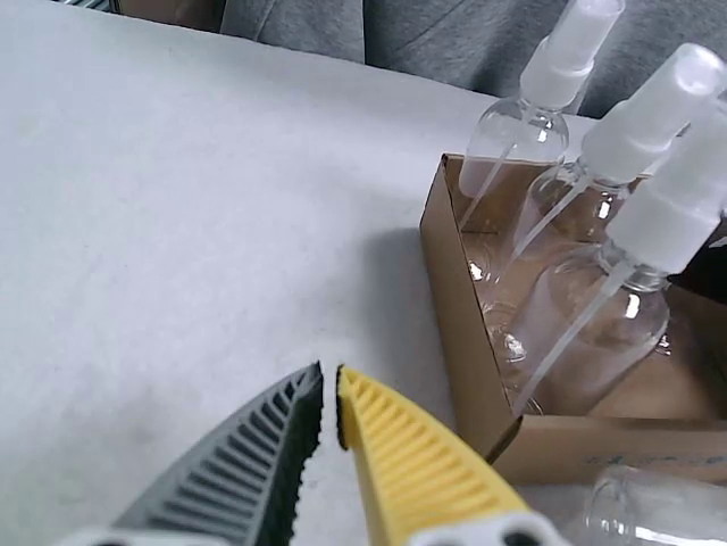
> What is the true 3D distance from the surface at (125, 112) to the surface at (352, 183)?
That's roughly 15 centimeters.
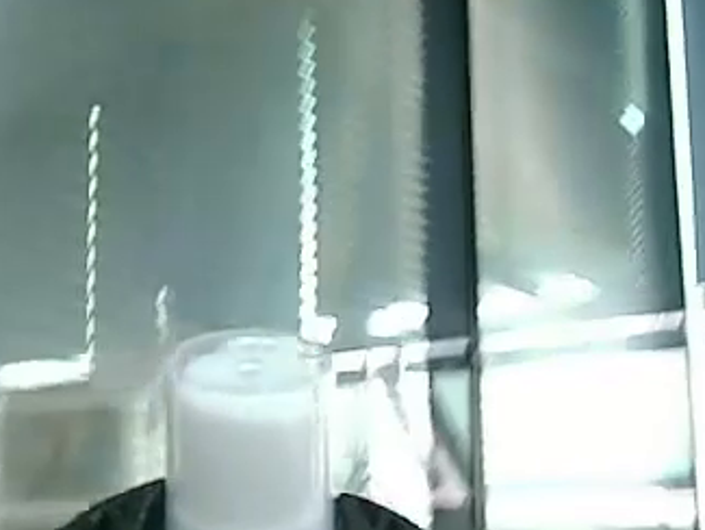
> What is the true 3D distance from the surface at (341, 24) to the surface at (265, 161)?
That's roughly 23 centimeters.
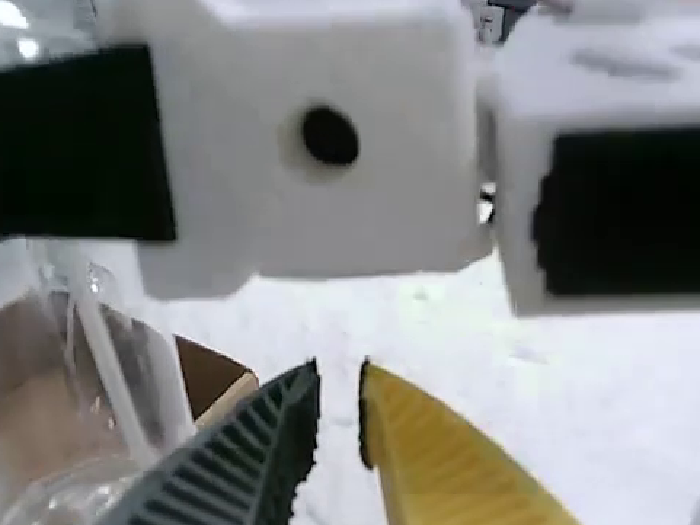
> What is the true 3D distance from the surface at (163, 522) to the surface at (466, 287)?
That's roughly 36 centimeters.
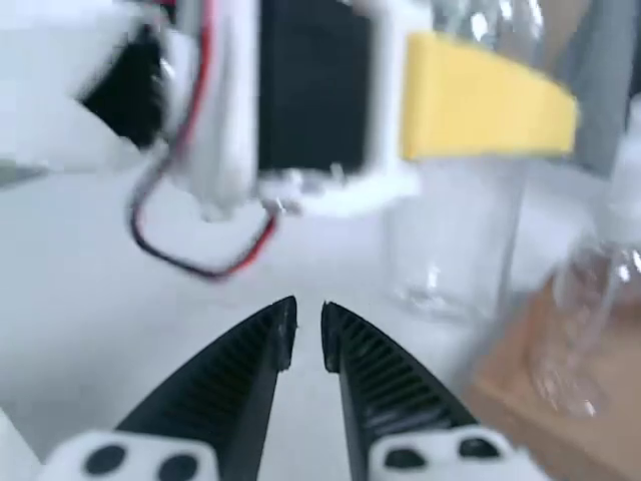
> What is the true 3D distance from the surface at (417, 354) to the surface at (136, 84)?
That's roughly 26 centimeters.
